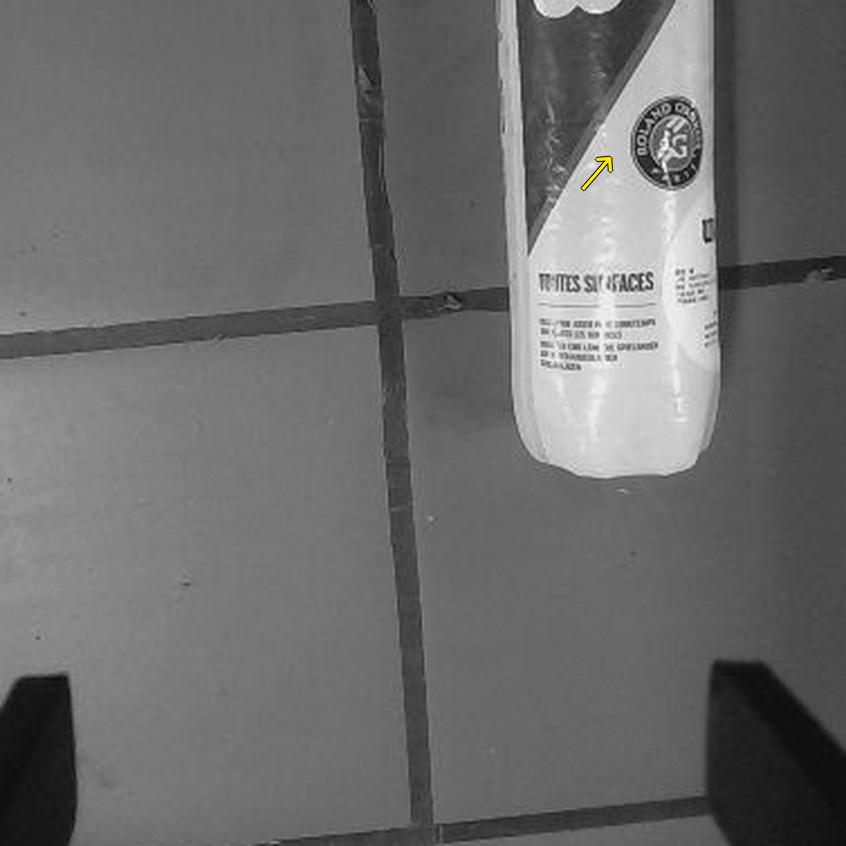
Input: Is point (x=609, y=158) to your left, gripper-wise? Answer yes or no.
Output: no
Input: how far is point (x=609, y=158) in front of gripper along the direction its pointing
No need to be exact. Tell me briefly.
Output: 0.20 meters forward.
